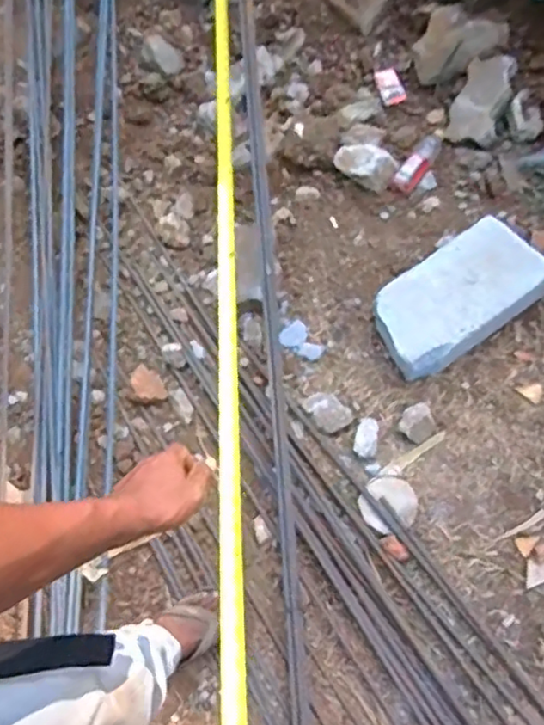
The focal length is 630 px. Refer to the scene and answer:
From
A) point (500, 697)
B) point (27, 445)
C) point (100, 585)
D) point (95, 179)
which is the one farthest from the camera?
point (95, 179)

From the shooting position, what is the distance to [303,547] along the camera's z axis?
4.057ft

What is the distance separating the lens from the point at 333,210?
1630 millimetres

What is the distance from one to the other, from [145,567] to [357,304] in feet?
2.46

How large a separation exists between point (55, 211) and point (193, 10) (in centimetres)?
81.3

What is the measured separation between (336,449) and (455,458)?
247 mm

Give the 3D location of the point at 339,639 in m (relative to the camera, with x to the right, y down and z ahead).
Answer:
(0.126, 0.514, 1.161)

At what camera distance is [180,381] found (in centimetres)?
140.7

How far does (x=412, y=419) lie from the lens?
1.31m

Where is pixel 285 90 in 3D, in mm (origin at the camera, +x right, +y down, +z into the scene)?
(39, -773, 1797)

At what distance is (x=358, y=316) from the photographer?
147.3 cm

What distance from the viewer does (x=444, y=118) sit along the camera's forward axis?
1701 mm

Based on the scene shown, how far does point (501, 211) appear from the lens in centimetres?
156.8

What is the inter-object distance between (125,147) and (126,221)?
0.872 ft

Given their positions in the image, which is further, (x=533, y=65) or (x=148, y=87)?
(x=148, y=87)

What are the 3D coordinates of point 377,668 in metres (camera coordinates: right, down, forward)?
(0.192, 0.557, 1.137)

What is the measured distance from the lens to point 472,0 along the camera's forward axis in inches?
63.44

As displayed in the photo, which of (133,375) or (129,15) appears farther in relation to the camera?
(129,15)

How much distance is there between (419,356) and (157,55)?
1213 millimetres

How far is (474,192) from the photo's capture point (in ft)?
5.24

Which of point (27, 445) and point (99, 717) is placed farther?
point (27, 445)

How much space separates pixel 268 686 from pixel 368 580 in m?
0.27

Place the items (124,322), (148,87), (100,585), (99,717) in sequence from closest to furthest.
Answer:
1. (99,717)
2. (100,585)
3. (124,322)
4. (148,87)
